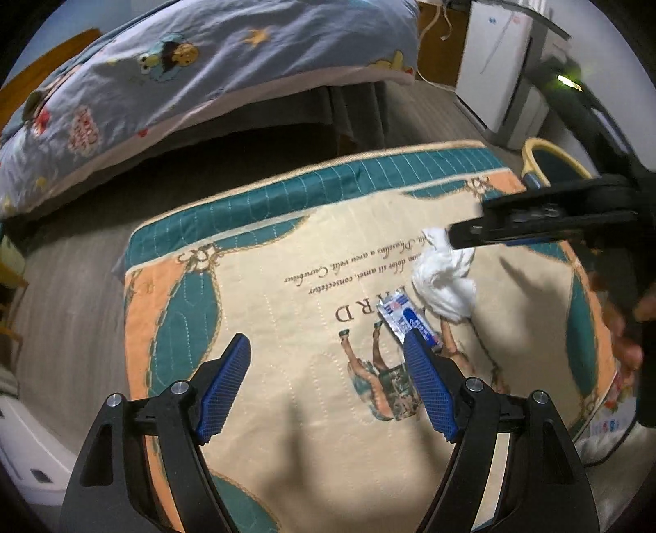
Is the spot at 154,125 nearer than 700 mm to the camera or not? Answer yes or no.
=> yes
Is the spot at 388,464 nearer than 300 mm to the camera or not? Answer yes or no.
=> yes
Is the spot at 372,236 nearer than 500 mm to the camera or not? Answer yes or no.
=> yes
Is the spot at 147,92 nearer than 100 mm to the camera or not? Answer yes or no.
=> no
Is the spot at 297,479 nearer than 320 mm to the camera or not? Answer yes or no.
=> yes
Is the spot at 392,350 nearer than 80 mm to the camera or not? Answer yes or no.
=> no
